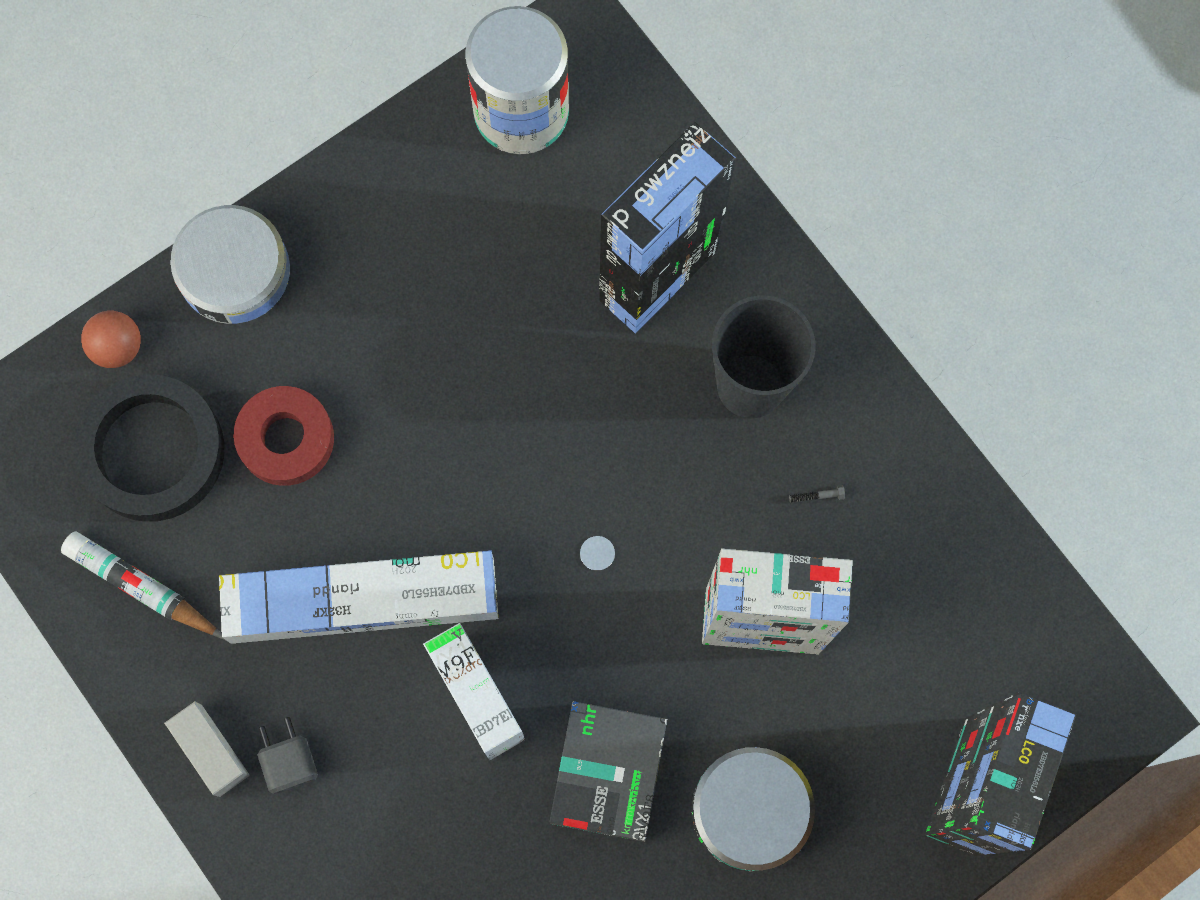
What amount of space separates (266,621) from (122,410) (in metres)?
0.20

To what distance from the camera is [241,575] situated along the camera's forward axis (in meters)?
1.36

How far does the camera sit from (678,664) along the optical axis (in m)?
1.39

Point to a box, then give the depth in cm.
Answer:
[1001,776], 119.7 cm

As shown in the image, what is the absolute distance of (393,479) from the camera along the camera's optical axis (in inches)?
55.91

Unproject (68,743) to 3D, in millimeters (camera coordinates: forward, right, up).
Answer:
(2261, -629, -347)

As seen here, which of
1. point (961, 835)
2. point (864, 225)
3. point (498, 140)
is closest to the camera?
point (961, 835)

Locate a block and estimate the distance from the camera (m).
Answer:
[207,749], 1.346 m

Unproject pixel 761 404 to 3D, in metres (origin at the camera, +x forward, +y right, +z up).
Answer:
(1.367, 0.116, 0.033)

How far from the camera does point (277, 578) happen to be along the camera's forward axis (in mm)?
1365

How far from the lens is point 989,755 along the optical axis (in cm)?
122.8

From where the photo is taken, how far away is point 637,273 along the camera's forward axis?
1314 millimetres

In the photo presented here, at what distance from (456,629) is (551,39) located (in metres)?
0.43

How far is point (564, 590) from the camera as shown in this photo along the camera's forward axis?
1402 mm

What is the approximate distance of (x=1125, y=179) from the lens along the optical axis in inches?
95.82

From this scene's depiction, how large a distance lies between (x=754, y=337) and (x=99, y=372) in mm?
492

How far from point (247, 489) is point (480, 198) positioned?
0.28 meters

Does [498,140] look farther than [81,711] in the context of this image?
No

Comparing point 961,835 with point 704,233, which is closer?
point 961,835
